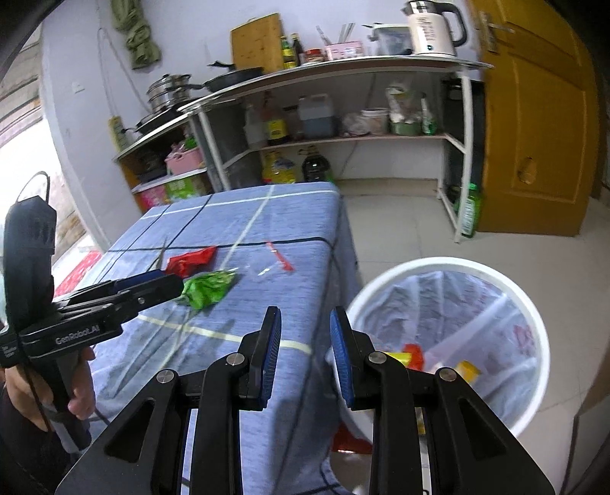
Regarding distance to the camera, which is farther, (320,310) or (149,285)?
(320,310)

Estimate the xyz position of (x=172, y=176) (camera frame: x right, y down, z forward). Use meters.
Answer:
(-0.668, -0.402, 1.012)

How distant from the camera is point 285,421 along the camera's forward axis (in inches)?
5.87

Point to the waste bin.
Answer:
(534, 316)

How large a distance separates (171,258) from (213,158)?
733mm

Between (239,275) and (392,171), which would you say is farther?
(392,171)

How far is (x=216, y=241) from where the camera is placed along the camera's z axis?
1.235ft

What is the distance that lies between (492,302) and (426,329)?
0.115 metres

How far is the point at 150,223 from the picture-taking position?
531mm

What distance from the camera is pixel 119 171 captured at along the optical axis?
3.356 ft

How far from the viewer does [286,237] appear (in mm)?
339

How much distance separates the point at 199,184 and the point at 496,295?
126.4cm

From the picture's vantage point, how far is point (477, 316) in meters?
0.238

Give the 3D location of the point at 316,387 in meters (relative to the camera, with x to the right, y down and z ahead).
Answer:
(0.012, 0.129, 0.203)

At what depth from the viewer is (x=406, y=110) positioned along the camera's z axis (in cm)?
79.8

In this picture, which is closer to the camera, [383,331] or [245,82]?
[383,331]

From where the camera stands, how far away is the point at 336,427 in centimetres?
26.6

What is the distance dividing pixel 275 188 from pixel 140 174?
1.194 meters
